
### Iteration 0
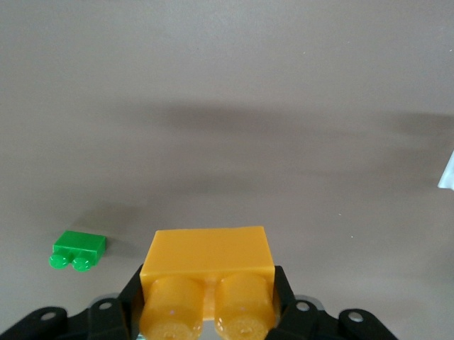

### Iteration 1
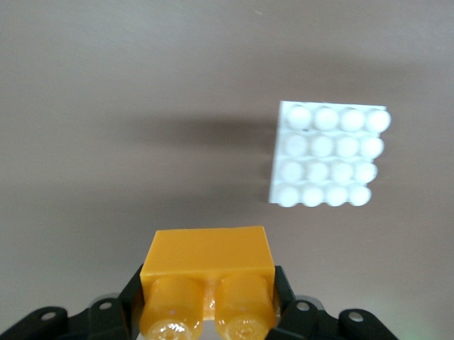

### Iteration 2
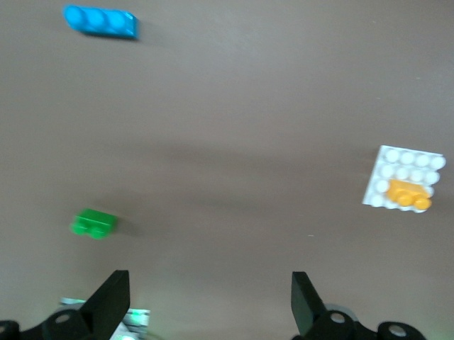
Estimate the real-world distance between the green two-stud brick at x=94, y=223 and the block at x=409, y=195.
596 mm
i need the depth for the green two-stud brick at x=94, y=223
524 mm
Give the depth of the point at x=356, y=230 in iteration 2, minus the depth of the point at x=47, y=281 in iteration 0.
122 mm
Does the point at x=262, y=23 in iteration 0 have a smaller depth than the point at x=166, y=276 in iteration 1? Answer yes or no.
no
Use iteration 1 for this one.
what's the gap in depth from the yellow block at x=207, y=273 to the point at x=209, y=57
158 mm
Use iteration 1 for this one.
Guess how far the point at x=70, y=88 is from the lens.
277 mm
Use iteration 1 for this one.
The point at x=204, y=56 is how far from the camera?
284 mm
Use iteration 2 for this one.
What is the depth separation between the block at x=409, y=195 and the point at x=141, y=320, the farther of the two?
141 mm
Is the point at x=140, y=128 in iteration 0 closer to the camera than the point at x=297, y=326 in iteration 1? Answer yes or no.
no
